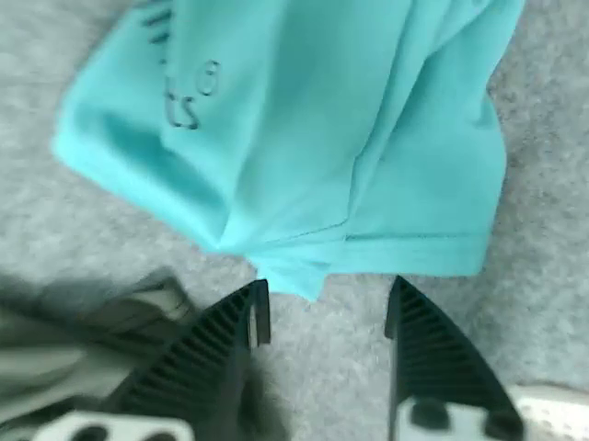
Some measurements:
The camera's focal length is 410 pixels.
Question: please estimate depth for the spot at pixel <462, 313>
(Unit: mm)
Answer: 215 mm

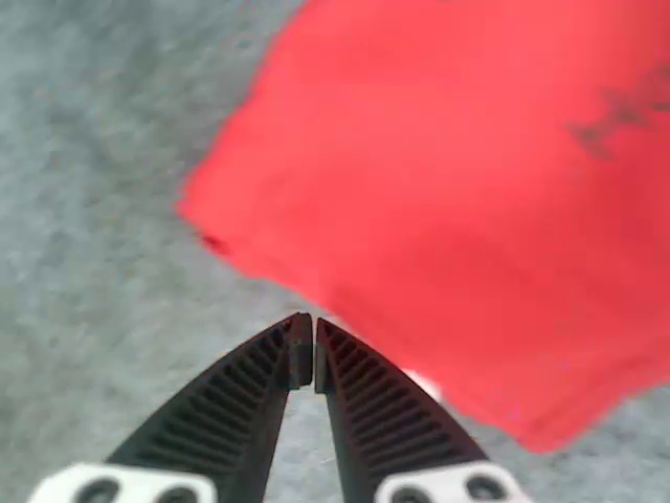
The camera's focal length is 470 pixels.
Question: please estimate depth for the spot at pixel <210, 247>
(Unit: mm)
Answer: 178 mm

